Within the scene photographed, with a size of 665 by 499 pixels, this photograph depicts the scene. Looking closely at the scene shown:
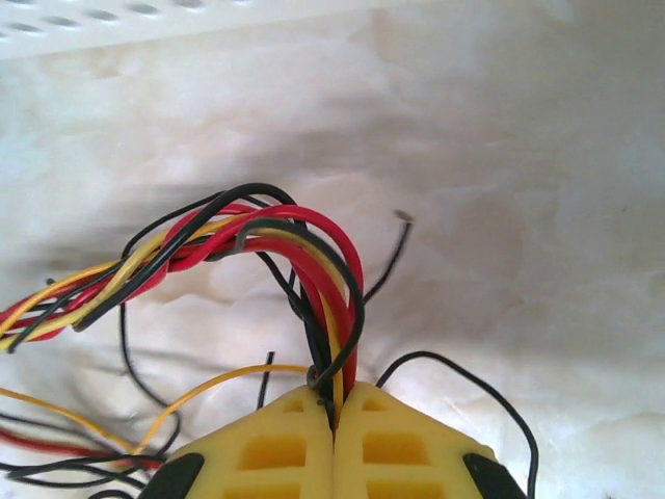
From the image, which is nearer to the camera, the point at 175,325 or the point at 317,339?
the point at 317,339

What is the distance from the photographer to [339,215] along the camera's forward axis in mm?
132

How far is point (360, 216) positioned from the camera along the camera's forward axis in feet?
0.43

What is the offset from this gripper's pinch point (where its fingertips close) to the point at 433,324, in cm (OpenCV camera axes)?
(3.1, -1.3, 3.3)

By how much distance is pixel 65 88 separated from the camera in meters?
0.15

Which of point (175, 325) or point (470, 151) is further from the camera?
point (175, 325)

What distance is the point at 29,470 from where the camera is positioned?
0.17 m

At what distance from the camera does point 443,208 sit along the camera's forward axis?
124mm

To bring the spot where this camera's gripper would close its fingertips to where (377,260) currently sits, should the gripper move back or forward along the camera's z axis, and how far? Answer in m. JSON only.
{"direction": "forward", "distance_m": 0.037}

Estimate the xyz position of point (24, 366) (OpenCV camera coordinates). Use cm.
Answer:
(-12.6, 4.6, 16.6)

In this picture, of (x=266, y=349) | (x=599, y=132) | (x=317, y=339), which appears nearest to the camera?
(x=317, y=339)

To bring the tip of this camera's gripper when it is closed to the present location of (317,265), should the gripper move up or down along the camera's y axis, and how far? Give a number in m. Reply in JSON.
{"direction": "up", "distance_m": 0.033}

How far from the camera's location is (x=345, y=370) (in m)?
0.09

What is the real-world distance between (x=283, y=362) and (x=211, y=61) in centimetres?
10.6

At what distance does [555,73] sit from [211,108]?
0.355 ft

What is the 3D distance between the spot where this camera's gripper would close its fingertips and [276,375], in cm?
5.1

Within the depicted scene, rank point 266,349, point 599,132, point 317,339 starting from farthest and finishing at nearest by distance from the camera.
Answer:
point 266,349, point 599,132, point 317,339

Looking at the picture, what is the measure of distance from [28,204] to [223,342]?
9.9cm

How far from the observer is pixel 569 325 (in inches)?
4.64

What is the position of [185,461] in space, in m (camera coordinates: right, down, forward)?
(-0.023, 0.032, 0.062)

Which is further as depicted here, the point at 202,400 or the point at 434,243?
the point at 202,400

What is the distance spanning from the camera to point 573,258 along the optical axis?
11.7 centimetres

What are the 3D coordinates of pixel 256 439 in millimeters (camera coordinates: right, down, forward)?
(-13, 32, 71)

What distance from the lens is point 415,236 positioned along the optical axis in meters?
0.13

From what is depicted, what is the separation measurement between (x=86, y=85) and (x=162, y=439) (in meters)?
0.14

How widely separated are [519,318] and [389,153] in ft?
0.21
